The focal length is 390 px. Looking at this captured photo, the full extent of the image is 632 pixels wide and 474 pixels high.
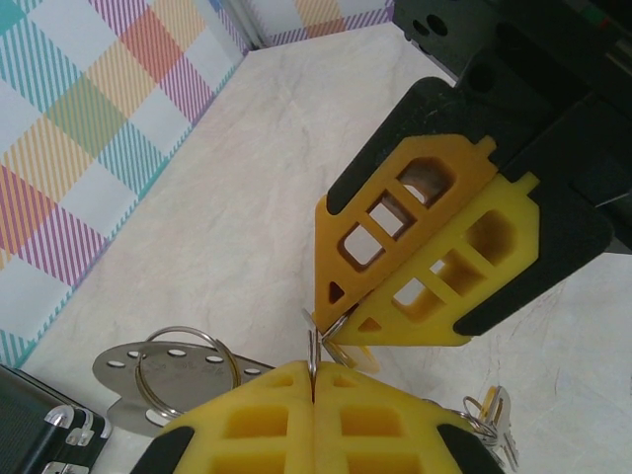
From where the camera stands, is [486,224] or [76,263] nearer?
[486,224]

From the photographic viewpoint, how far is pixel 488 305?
0.092 m

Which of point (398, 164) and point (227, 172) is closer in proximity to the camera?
point (398, 164)

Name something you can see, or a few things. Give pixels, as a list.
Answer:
- larger ring [183, 341]

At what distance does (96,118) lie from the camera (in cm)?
58.7

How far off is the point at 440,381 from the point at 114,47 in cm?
65.4

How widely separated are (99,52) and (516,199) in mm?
678

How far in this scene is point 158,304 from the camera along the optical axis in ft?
1.496

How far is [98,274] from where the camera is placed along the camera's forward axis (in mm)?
546

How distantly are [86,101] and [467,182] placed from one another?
64.3cm

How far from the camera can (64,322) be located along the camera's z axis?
512 mm

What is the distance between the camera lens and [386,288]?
0.100m

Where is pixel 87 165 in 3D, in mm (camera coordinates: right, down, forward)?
(-337, -110, 582)

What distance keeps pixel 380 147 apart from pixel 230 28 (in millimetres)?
833

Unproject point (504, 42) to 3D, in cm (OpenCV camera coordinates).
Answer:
(4.1, -4.2, 8.2)

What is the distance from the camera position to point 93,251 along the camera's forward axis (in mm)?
597

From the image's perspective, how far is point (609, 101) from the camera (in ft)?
0.246

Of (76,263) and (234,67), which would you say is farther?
(234,67)
